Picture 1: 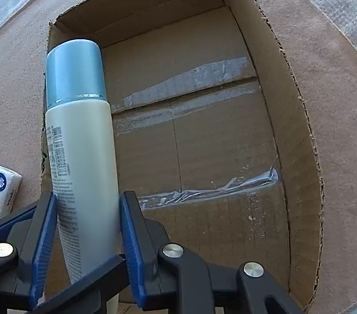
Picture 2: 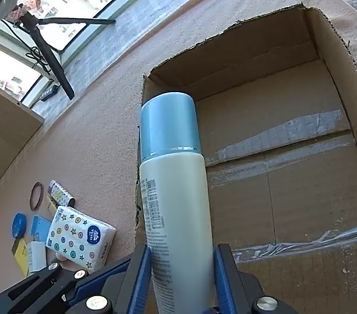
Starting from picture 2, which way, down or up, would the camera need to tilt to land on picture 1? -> down
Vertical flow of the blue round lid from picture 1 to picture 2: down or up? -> down
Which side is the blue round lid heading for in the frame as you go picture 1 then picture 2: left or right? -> right
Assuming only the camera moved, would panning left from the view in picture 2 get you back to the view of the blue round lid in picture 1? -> no
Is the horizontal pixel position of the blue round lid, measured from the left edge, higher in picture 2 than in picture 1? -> yes
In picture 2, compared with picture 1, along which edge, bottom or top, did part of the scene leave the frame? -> bottom
